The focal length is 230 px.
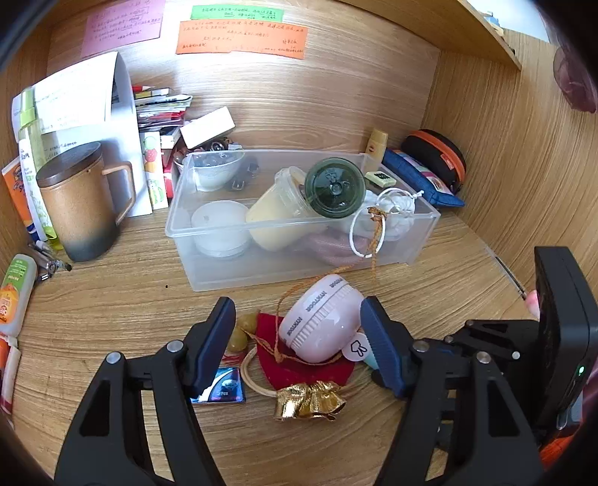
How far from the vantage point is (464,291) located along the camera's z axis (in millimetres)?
241

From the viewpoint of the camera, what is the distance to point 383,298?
0.22 metres

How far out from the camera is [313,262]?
208 mm

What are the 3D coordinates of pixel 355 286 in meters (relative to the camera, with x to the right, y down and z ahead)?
(0.057, 0.045, 0.225)

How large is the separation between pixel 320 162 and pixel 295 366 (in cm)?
13.8

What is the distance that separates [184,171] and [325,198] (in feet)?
0.50

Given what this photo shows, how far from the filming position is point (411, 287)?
23.5 centimetres

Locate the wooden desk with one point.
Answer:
[111, 310]

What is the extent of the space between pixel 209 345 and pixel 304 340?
6.7 cm

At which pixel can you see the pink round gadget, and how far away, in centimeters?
(320, 325), 12.8 centimeters

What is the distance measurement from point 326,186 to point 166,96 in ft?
0.86

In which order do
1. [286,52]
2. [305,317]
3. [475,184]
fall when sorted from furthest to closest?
[475,184]
[286,52]
[305,317]

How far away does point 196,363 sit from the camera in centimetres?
6.6

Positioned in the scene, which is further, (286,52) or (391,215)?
(286,52)

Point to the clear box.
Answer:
(299, 257)

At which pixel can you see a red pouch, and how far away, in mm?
(299, 368), 140 mm

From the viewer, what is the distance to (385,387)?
146 millimetres

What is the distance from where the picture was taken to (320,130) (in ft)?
1.31

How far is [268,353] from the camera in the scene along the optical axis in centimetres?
14.8

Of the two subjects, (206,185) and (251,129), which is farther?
(251,129)

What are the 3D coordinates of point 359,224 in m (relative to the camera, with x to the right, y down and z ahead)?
(0.050, -0.015, 0.188)
